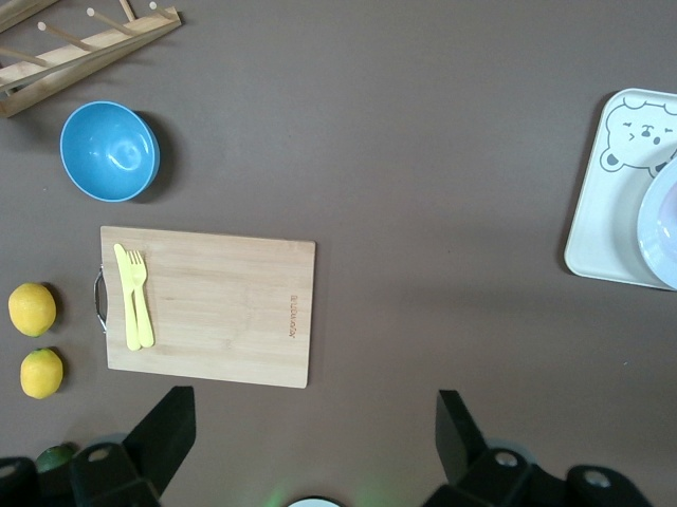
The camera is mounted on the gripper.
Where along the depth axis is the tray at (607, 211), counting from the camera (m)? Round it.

0.59m

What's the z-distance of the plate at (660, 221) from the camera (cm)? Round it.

59cm

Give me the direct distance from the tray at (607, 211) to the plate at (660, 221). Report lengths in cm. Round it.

8cm

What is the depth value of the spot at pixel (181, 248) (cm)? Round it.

62cm

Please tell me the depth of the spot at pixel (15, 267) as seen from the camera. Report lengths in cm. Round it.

65cm

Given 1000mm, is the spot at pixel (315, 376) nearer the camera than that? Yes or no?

Yes

